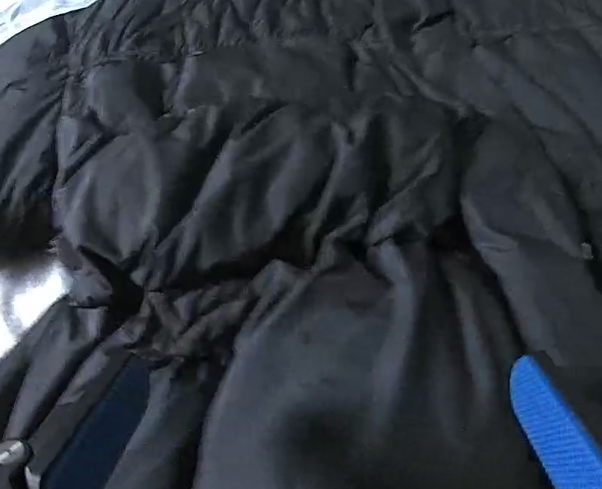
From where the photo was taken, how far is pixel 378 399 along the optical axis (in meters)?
0.13

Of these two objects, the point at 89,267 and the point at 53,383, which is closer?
the point at 53,383

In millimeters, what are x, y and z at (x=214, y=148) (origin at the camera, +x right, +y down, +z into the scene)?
(-39, -43, 199)

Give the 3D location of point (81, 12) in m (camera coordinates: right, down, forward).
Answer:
(-0.187, -0.190, 0.314)

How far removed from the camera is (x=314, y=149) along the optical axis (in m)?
0.20

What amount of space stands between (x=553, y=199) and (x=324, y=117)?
0.365 ft

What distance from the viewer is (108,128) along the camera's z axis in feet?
0.74

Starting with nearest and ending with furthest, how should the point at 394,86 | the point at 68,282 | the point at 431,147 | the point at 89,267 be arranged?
the point at 89,267 < the point at 431,147 < the point at 68,282 < the point at 394,86

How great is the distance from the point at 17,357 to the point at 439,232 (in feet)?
0.63

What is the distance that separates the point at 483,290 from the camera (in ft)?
0.53

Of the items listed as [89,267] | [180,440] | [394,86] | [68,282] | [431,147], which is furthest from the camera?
[394,86]

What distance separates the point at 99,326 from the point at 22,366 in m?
0.04

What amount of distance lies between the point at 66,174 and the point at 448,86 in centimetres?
23.0

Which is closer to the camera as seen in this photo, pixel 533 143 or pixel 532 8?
pixel 533 143

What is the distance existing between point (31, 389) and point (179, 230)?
0.09 m

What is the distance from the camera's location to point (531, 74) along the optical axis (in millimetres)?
259

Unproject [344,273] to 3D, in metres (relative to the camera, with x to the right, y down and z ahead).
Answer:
(0.016, 0.011, 0.169)

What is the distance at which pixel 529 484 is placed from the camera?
0.11 metres

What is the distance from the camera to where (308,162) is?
0.634 feet

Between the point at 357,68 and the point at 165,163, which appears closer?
the point at 165,163

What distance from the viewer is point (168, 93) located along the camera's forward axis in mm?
251

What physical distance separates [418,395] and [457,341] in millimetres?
25

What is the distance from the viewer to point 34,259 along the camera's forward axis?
23.8cm
